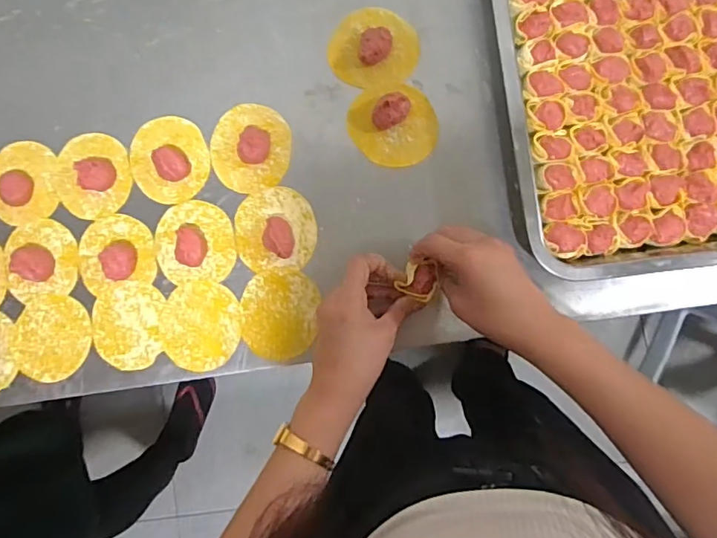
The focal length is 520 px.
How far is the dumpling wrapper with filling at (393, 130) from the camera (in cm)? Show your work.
Opposite edges: (346, 125), (438, 125)
Physical size ≈ 8.8 cm
Size in pixels = 438 - 346 = 92 px
Depth = focal length * physical size / size in pixels = 520 * 8.8 / 92 = 49.7 cm
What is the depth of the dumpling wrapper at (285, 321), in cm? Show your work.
Opposite edges: (280, 269), (280, 363)
Physical size ≈ 9.1 cm
Size in pixels = 363 - 269 = 94 px
Depth = focal length * physical size / size in pixels = 520 * 9.1 / 94 = 50.3 cm
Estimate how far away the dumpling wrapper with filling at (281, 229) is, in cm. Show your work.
Opposite edges: (277, 186), (276, 268)
Physical size ≈ 7.8 cm
Size in pixels = sqrt((277 - 276)^2 + (268 - 186)^2) = 82 px
Depth = focal length * physical size / size in pixels = 520 * 7.8 / 82 = 49.5 cm
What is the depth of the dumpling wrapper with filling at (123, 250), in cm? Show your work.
Opposite edges: (113, 214), (113, 288)
Physical size ≈ 7.3 cm
Size in pixels = 288 - 214 = 74 px
Depth = focal length * physical size / size in pixels = 520 * 7.3 / 74 = 51.3 cm
